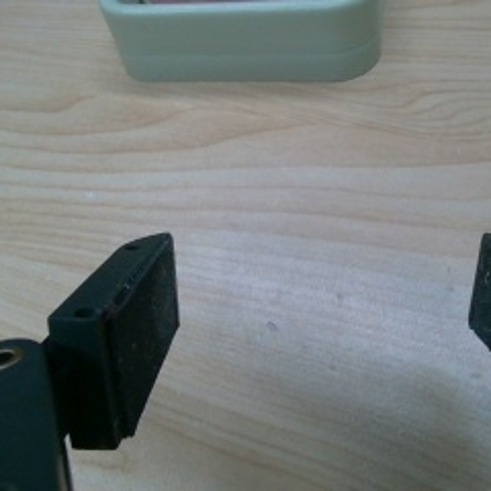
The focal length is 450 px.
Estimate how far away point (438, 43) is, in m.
0.197
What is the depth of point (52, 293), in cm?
15.1
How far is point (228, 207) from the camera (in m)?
0.161
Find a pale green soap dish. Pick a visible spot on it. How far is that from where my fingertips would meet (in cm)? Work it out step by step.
Where the fingertips would meet: pixel (323, 271), depth: about 11.2 cm
Pale green soap dish: pixel (199, 39), depth: about 18.5 cm
Forward = object depth - fingertip depth = 18.5 - 11.2 = 7.3 cm
Right of the fingertips: about -4.6 cm
Down from the fingertips: about -9.2 cm
Straight-line distance = sqrt(forward^2 + right^2 + down^2) = sqrt(7.3^2 + (-4.6)^2 + (-9.2)^2) = 12.6 cm
